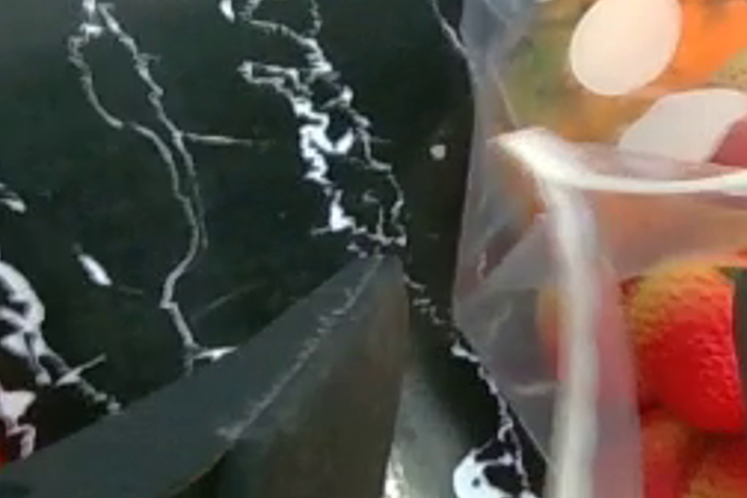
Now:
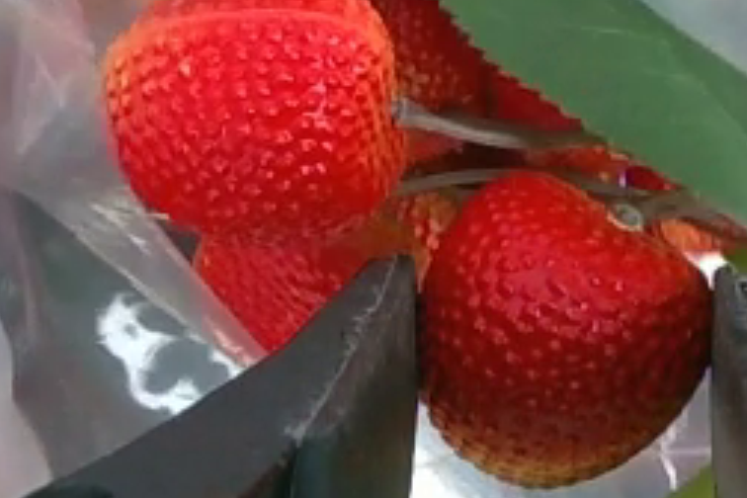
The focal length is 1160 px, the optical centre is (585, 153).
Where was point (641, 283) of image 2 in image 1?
out of view
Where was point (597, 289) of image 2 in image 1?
out of view
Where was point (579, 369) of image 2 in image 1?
out of view
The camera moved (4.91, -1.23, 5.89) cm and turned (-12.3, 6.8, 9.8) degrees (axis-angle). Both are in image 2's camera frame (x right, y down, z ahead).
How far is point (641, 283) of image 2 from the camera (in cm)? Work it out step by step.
Match in image 1: out of view, so can't triangulate
Depth by eye ~ 13.7 cm
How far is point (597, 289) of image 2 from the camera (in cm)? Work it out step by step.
Match in image 1: out of view, so can't triangulate
Depth by eye ~ 13.5 cm
